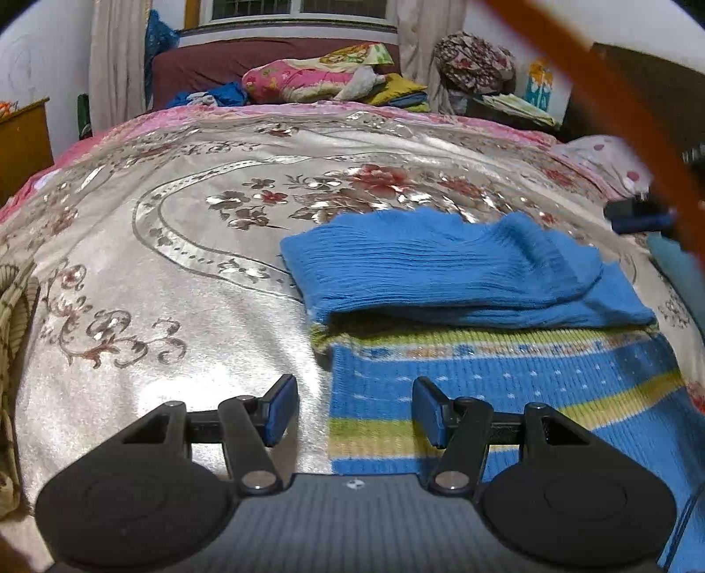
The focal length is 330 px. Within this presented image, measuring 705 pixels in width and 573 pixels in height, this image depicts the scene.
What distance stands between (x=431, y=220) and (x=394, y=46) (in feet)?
6.359

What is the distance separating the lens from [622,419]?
165 mm

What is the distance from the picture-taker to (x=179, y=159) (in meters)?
0.420

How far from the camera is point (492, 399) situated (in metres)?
0.172

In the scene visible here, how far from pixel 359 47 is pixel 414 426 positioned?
1982 mm

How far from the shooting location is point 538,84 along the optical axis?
52.49 inches

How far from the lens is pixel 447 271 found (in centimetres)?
22.2

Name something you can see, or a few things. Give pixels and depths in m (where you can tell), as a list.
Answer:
- beige striped garment [13,353]
- shiny floral bedspread [176,247]: 0.251 m
- orange strap [617,110]
- small blue knit sweater [507,379]: 0.182 m

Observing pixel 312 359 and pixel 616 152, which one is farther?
pixel 616 152

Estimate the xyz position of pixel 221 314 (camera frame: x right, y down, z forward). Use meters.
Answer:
(-0.086, 0.005, 0.200)

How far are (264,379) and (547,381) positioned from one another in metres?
0.174

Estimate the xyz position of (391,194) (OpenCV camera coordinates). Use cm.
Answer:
(4.5, -14.0, 39.4)

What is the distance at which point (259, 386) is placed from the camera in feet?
0.546

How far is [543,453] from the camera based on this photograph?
0.063 m

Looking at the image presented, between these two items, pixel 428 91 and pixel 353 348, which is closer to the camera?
pixel 353 348

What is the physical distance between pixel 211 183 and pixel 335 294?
0.278 metres

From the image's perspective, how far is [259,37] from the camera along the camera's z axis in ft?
4.717

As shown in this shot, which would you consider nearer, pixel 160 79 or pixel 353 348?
pixel 353 348
